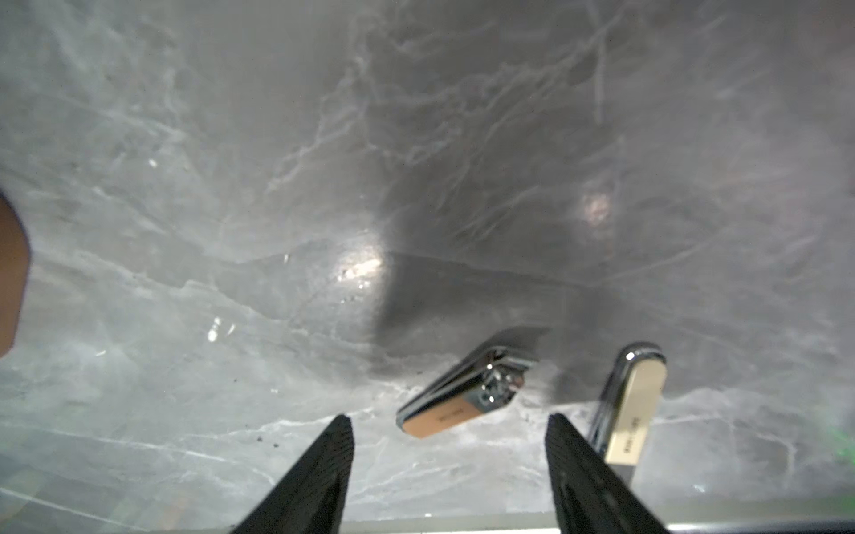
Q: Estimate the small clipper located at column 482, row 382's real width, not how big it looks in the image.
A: 0.7 inches
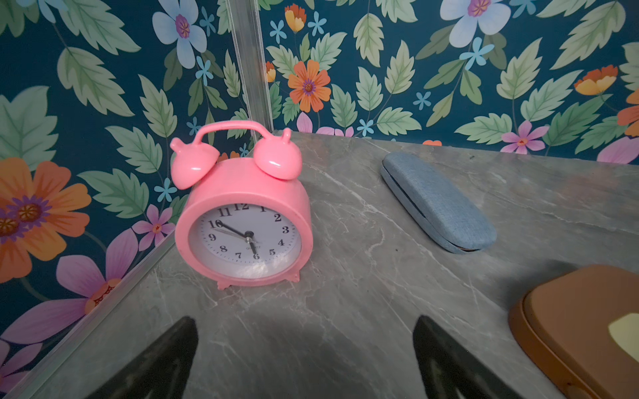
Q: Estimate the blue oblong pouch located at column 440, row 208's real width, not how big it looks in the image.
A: 2.3 inches
